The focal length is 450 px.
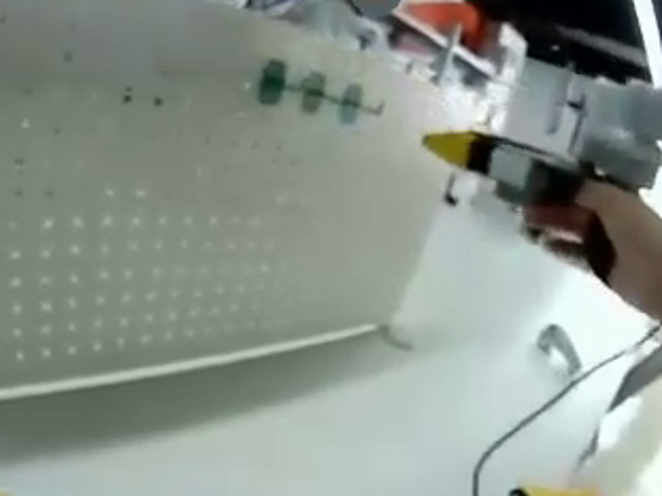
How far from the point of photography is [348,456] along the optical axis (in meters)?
0.432

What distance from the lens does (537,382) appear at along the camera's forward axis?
720 millimetres

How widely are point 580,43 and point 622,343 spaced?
467.1 cm

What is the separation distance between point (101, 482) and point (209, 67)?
1.163 feet

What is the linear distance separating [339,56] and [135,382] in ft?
1.284

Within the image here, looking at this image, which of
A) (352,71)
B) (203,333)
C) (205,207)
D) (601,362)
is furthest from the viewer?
(601,362)

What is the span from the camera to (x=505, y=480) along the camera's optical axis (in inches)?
18.24

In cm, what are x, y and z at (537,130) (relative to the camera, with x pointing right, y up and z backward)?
(256.8, 145.3, -504.2)

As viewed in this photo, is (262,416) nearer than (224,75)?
No

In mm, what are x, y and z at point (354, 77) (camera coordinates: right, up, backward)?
(28, 175, -446)

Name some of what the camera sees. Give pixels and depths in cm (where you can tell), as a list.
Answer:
- round white table (275, 450): 40.9 cm
- grey cable (565, 384)
- white pegboard (81, 194): 31.3 cm

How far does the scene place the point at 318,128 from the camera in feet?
1.461

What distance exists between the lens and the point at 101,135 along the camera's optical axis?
30.4 cm

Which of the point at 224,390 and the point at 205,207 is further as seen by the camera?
the point at 224,390

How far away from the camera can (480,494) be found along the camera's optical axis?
431mm

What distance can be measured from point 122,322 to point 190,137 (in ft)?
0.611

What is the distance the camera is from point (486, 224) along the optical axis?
6.211 ft

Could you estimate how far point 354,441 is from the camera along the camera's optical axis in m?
0.455
